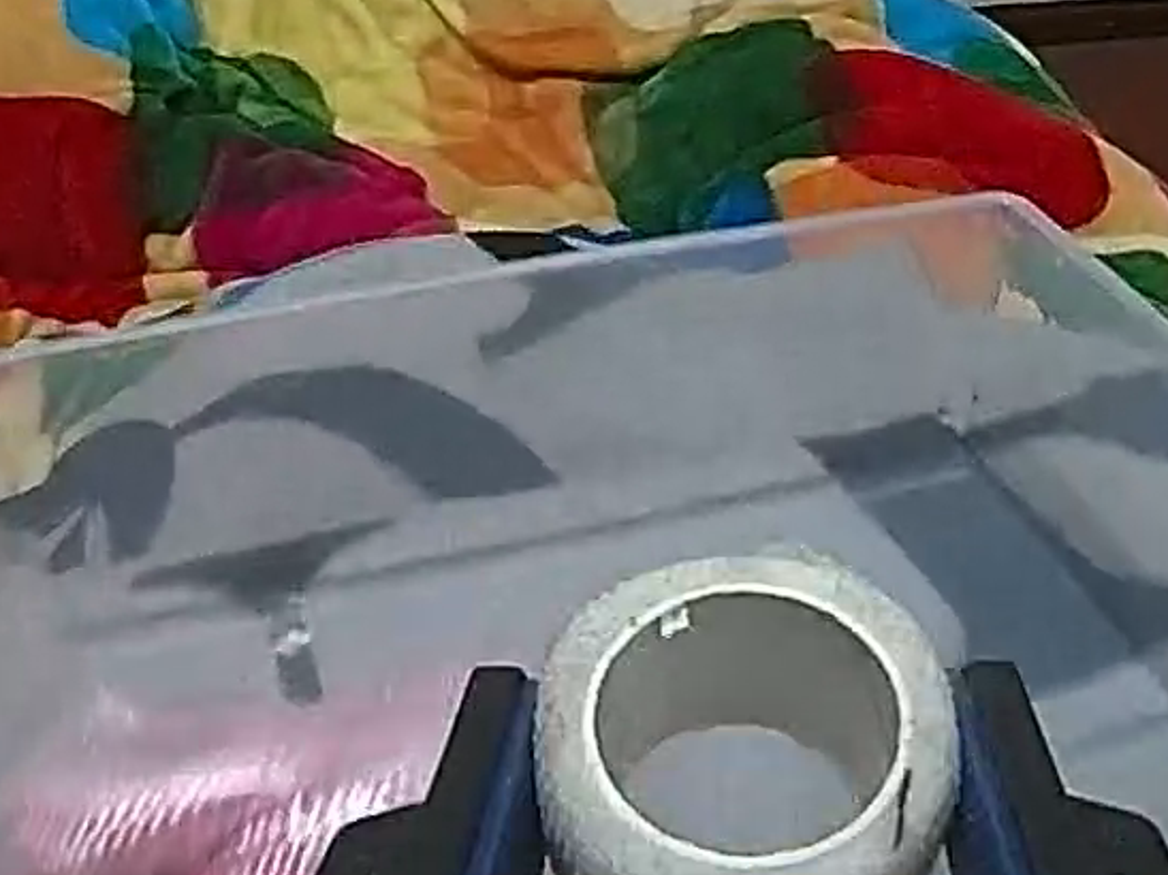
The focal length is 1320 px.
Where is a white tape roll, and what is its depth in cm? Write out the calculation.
Position in the image: (791, 647)
Opposite edges: (544, 808), (957, 756)
Size in the image = √((957 - 544)² + (808 - 756)²) = 416 px
True size ≈ 3.5 cm
Depth = focal length · true size / size in the image = 1320 · 3.5 / 416 = 11.1 cm
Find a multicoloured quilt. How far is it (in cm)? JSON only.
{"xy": [103, 97], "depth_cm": 63.6}
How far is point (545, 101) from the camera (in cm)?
78.5
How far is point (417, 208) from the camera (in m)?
0.699
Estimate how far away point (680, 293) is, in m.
0.293
